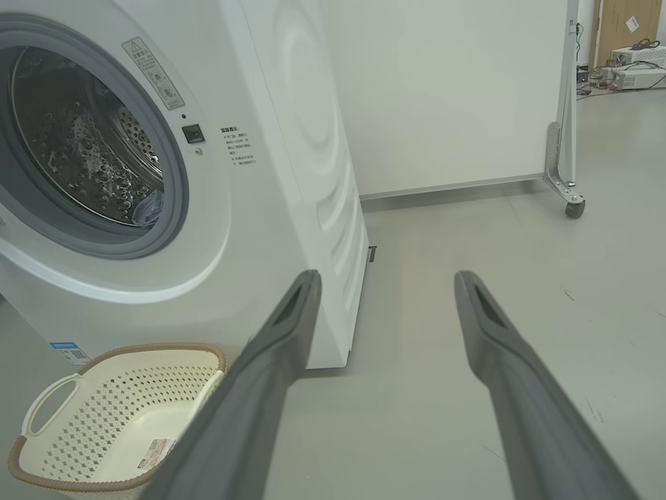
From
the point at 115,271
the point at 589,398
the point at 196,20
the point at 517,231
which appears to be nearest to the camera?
the point at 196,20

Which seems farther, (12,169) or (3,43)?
(12,169)

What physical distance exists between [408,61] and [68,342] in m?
1.066

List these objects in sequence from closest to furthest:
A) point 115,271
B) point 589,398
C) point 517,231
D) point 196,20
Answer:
point 196,20 < point 589,398 < point 115,271 < point 517,231

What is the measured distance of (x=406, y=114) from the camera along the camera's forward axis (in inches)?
40.70

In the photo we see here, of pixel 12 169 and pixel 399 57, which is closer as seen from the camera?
pixel 12 169

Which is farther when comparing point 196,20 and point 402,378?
point 402,378

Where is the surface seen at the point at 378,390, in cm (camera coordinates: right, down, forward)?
(8.5, 26.8, 62.4)

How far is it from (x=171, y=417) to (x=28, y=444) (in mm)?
217

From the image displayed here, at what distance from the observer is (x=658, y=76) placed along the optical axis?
2092 mm

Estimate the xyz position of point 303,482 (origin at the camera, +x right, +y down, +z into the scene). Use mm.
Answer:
(-48, 367, 515)

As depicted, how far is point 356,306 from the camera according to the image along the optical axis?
0.790 meters

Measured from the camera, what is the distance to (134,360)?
0.682 metres

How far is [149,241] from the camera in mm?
585

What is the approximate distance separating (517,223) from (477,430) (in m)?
0.706

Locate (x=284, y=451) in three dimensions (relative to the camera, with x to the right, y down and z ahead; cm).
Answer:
(-8.5, 34.7, 57.1)

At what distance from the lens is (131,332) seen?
0.692 metres

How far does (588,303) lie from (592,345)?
0.405ft

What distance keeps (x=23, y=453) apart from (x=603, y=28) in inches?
146.73

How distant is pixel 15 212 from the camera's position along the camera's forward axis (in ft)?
1.918

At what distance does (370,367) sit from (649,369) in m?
0.504

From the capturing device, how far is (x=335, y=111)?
84.2 centimetres

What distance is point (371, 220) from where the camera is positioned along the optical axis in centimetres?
126.2
